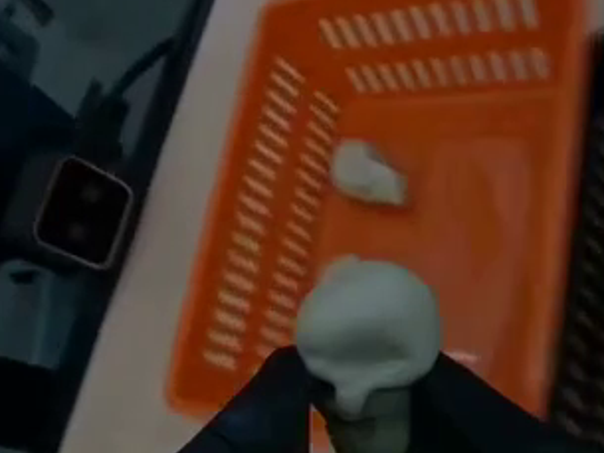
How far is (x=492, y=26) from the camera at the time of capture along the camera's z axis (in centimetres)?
21.5

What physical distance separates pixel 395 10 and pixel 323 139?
0.193ft

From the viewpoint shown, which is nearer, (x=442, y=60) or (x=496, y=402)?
(x=496, y=402)

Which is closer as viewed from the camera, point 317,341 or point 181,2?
point 317,341

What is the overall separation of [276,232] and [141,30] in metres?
0.195

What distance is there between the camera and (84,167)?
28.9 cm

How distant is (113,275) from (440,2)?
191 millimetres

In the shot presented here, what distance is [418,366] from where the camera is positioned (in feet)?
0.316

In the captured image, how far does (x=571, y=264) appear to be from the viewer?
0.159 metres

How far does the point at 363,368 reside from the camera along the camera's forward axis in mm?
96

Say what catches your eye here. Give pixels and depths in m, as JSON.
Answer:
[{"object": "cream-white trinket", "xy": [371, 325], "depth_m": 0.098}, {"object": "orange basket", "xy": [240, 244], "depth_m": 0.224}]

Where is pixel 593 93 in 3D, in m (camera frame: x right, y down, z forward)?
(0.077, -0.035, 0.174)

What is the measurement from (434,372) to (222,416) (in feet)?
0.109

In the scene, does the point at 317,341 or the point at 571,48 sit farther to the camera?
the point at 571,48

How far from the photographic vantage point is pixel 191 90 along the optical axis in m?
0.328

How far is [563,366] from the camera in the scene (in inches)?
6.09

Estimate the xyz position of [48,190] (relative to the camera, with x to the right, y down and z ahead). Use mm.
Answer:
(-109, -15, 276)

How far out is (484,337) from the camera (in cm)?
21.3
